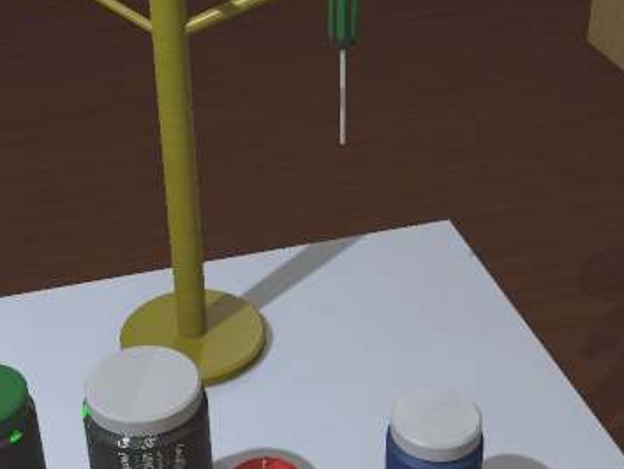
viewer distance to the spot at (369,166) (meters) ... 2.640
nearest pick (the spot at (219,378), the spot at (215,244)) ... spot at (219,378)
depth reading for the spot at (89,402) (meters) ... 0.729
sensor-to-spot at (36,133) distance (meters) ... 2.785
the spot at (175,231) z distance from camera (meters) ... 0.937
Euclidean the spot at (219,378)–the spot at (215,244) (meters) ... 1.436
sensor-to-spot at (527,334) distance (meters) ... 1.020
